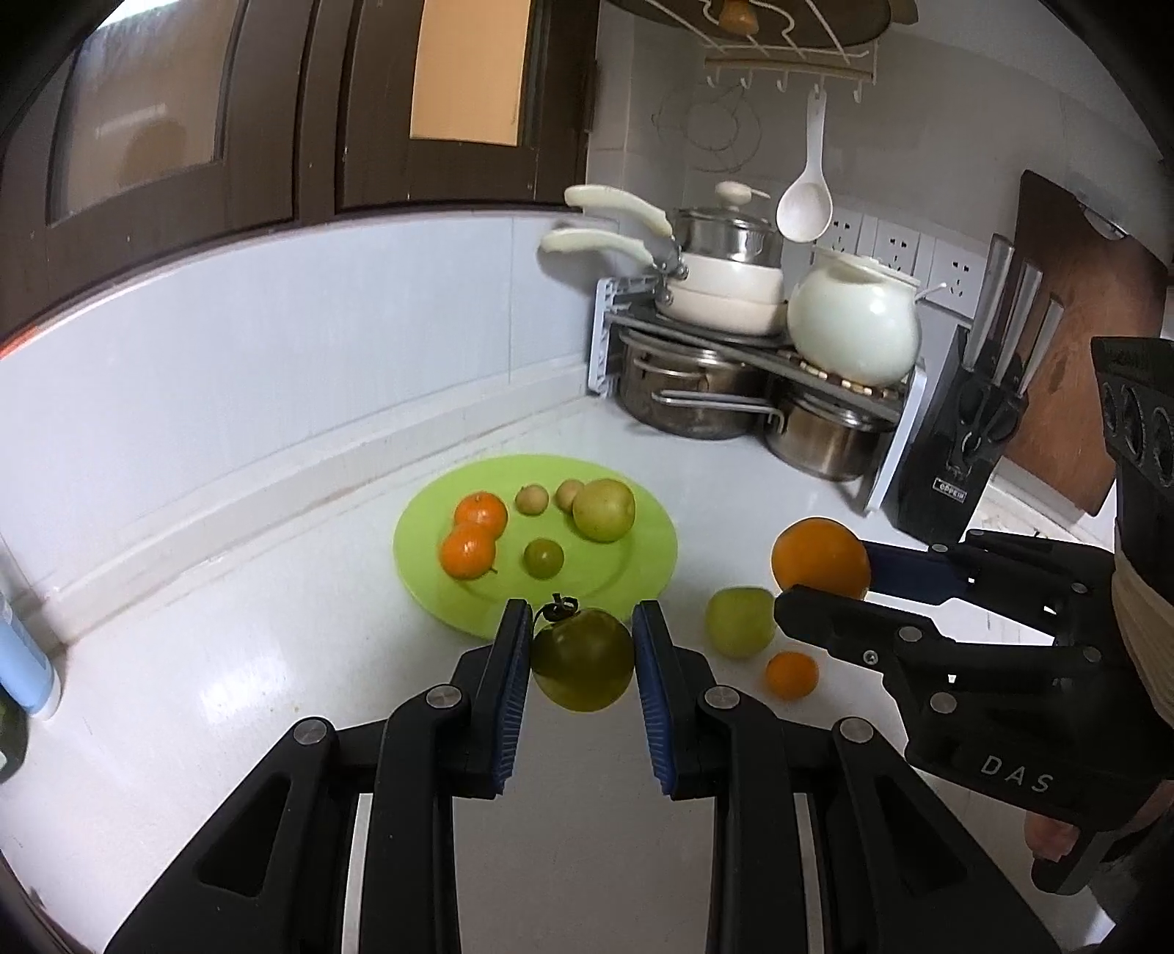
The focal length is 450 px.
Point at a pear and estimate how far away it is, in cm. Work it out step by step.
Position in the image: (603, 511)
Endpoints: (604, 478), (604, 542)
Size in the image = 542 - 478 = 64 px
Actual size ~ 4.9 cm
Distance = focal length * actual size / size in the image = 450 * 4.9 / 64 = 34.5 cm
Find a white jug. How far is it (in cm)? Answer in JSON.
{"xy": [855, 327], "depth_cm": 34.9}
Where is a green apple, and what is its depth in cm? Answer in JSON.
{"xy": [739, 621], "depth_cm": 25.8}
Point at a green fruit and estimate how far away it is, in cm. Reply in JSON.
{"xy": [542, 558], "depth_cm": 31.1}
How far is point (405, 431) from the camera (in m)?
0.422
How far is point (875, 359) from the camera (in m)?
0.356
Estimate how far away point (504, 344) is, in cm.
49.0
